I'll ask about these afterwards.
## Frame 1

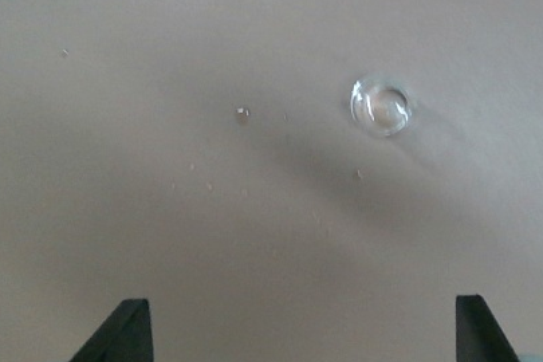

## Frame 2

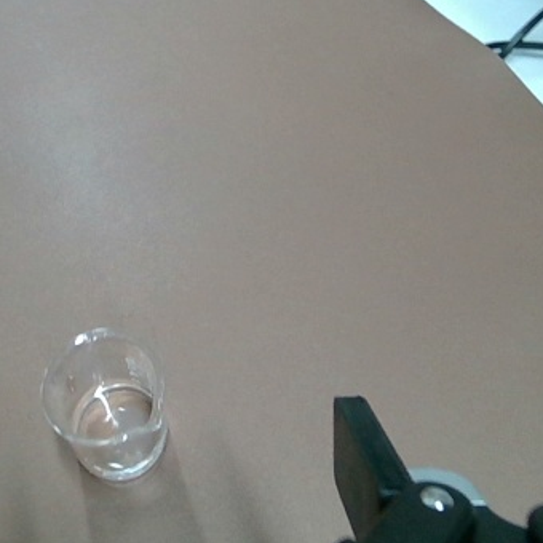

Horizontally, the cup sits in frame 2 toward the left.
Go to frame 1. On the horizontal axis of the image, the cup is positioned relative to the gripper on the right.
